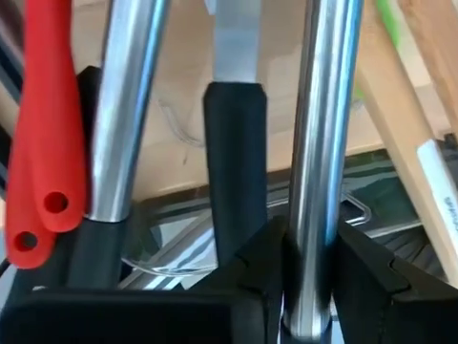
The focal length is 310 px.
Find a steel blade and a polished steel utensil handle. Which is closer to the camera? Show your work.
Steel blade: pixel (236, 43), depth ≈ 11.8 cm
Polished steel utensil handle: pixel (316, 143), depth ≈ 8.0 cm
Depths: 8.0 < 11.8
Answer: polished steel utensil handle
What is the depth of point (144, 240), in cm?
26.0
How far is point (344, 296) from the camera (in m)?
0.081
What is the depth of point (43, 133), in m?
0.107
